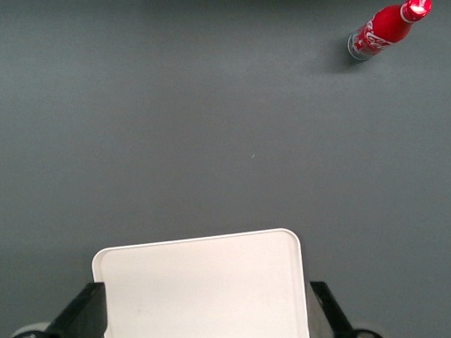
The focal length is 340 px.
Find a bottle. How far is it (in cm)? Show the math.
Position in the image: (391, 23)
Edges: (381, 11), (399, 41)
Span in the image = √((399 − 381)² + (41 − 11)²) = 35 px
True span ≈ 4.9 cm
Distance from the camera = focal length × true span / span in the image = 340 × 4.9 / 35 = 47.6 cm
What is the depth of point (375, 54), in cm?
54.8
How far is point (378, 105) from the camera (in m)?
0.590
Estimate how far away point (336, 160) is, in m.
0.600
